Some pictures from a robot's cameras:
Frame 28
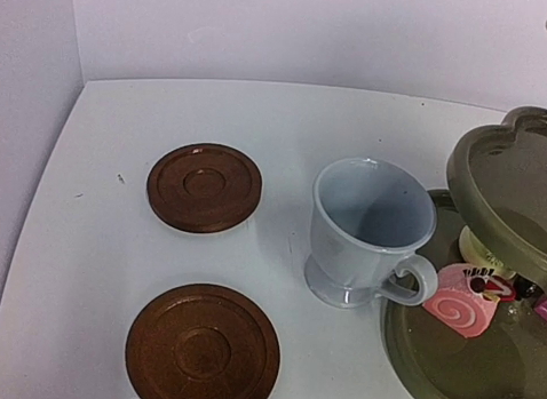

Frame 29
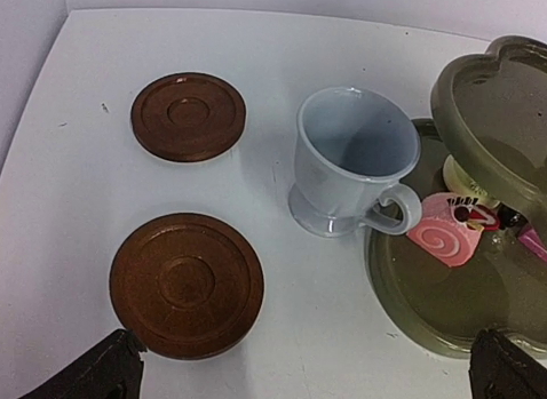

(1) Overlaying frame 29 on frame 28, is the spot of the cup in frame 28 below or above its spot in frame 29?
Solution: below
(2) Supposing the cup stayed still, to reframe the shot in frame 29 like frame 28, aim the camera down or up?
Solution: up
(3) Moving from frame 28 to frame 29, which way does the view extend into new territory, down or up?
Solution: down
